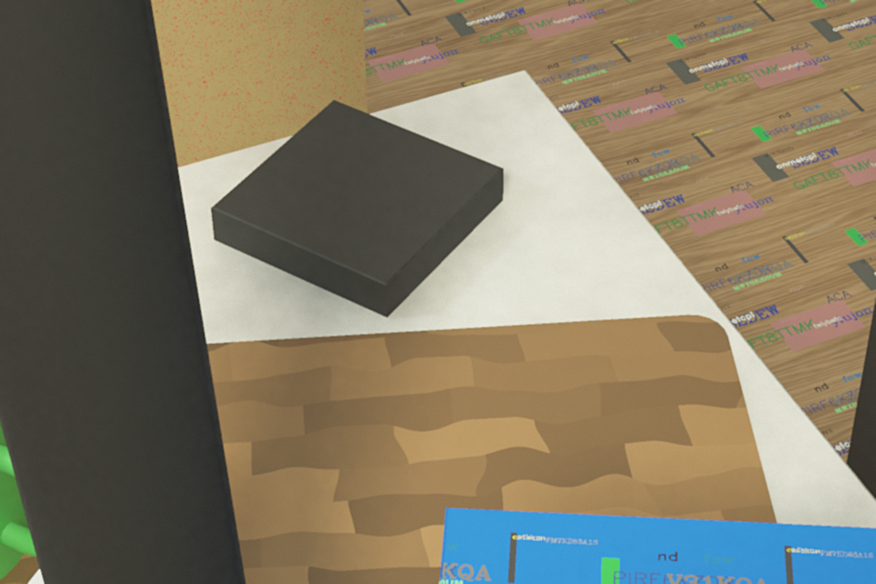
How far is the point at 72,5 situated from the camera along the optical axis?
47.5 centimetres

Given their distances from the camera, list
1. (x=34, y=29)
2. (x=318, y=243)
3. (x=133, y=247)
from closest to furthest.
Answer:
1. (x=34, y=29)
2. (x=133, y=247)
3. (x=318, y=243)

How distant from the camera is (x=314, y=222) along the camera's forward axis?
39.40 inches

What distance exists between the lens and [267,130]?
4.643ft

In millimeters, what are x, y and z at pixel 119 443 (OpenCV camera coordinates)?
(-85, 40, 570)

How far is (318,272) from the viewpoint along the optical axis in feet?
3.254

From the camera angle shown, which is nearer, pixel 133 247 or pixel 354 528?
pixel 133 247

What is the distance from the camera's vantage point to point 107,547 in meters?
0.599

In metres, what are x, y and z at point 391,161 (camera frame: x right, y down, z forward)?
(-0.022, -0.063, 1.034)

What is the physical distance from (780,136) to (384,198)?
1578 mm

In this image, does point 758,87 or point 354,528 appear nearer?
point 354,528

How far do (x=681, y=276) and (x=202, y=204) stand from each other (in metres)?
0.237

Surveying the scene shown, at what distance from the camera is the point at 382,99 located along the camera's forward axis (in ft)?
8.476

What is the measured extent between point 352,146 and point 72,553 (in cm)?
46.6

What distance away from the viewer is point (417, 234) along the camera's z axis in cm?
99.4

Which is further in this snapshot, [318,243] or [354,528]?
[318,243]

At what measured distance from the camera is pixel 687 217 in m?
2.417

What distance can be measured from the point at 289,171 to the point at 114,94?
1.744ft

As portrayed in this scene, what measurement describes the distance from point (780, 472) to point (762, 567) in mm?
329

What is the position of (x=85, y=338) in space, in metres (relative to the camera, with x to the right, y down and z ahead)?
(-0.090, 0.012, 0.542)

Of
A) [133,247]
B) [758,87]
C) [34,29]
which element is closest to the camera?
[34,29]

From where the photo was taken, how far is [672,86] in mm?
2599

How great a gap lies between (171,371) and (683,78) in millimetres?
2098
